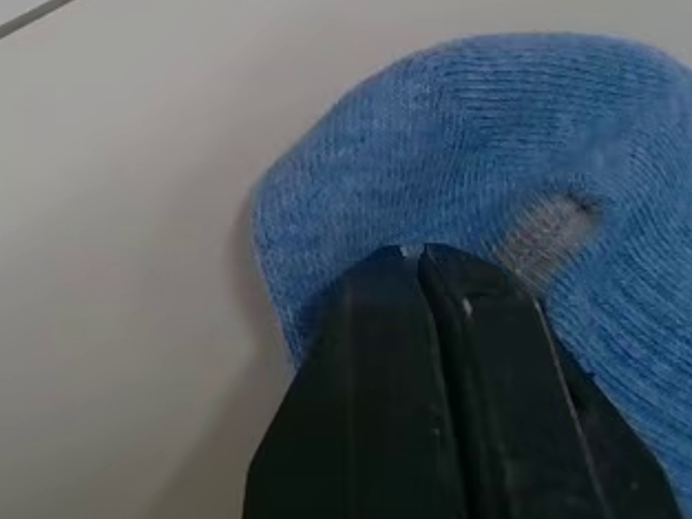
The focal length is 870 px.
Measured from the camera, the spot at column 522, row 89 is 10.6 cm away.
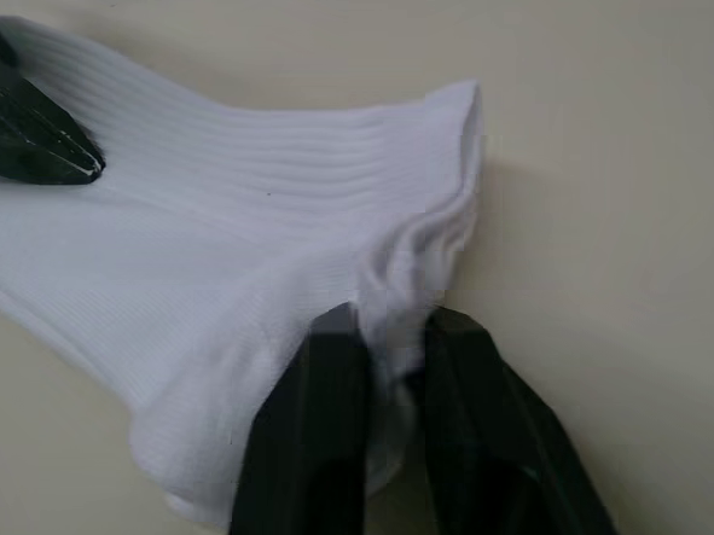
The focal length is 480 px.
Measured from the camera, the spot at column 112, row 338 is 10.8 cm away.
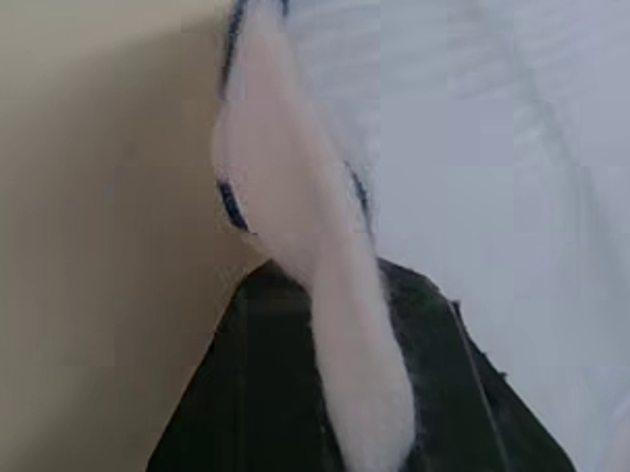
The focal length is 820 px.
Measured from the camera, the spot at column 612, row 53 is 15.8 cm away.
